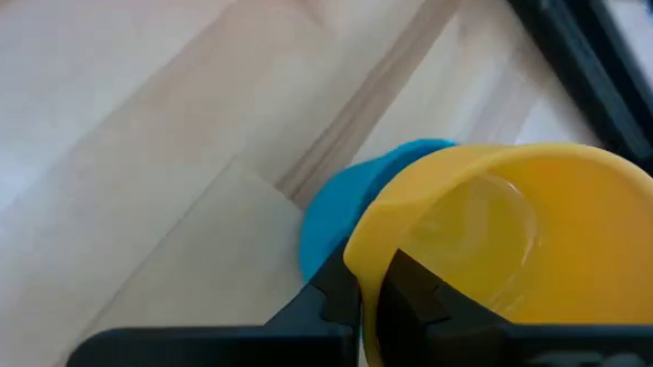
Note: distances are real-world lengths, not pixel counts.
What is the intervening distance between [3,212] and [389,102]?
170 mm

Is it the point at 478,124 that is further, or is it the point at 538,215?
the point at 478,124

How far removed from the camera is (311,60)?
177mm

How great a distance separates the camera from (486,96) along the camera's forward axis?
0.792 feet

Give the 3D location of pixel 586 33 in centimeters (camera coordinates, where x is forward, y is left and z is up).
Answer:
(27.4, -19.8, 11.5)

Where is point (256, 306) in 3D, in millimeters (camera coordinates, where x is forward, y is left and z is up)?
(151, 29, -51)

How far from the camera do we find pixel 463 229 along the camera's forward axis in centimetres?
12.4

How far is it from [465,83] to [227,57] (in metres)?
0.152

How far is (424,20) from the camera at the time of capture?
21.9cm

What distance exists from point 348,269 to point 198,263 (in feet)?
0.269

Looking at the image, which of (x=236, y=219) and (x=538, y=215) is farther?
(x=236, y=219)

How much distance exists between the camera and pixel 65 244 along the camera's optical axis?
121mm

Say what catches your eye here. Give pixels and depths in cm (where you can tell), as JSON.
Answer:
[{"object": "yellow measuring cup", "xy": [505, 243], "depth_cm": 12.6}, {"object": "larger teal cup", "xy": [343, 214]}]

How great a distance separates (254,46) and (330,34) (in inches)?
1.68

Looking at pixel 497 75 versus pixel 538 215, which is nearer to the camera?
pixel 538 215

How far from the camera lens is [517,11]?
26.4cm

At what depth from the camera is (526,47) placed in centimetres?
26.9

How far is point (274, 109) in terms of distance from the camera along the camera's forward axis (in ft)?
0.540
